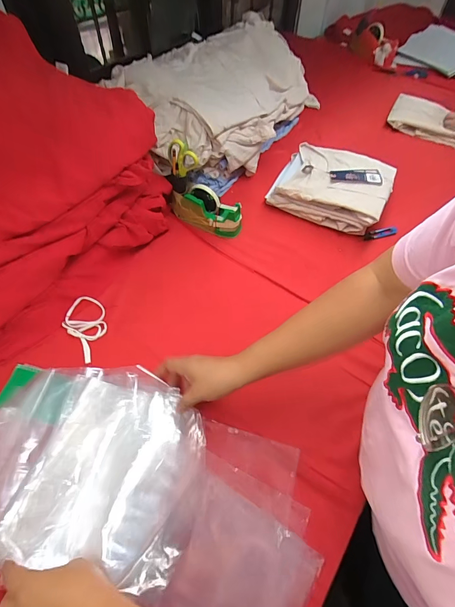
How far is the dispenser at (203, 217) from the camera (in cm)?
79.3
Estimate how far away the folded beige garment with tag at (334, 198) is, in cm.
84.5
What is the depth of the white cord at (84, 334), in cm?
64.0
